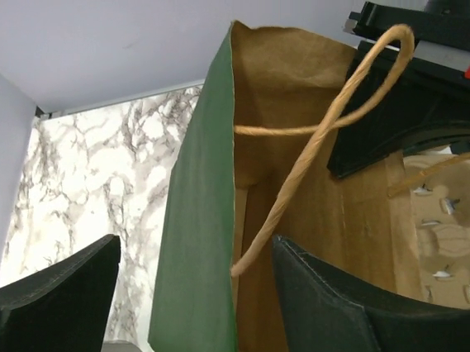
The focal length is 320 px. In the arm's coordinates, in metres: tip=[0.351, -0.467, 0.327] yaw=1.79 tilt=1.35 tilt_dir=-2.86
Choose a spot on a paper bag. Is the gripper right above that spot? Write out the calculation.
Paper bag: at (276, 78)
Going straight down, the gripper lands at: (269, 319)
Error right in the image: about 0.047 m
Error up in the image: about 0.119 m
Image right, in the arm's axes = (cos(yaw), sin(yaw)) = (cos(1.79), sin(1.79)) = (-0.217, 0.976)
Image up, in the arm's axes = (-sin(yaw), cos(yaw)) = (-0.976, -0.217)
Move = error right * image right + error up * image up = 0.047 * (-0.217, 0.976) + 0.119 * (-0.976, -0.217) = (-0.126, 0.020) m
Goal = tip + move = (0.351, -0.467) + (-0.126, 0.020) = (0.225, -0.447) m
Length of the move = sqrt((-0.126)^2 + 0.020^2) = 0.128 m
Lined up (within 0.02 m)? 0.128 >= 0.02, so no
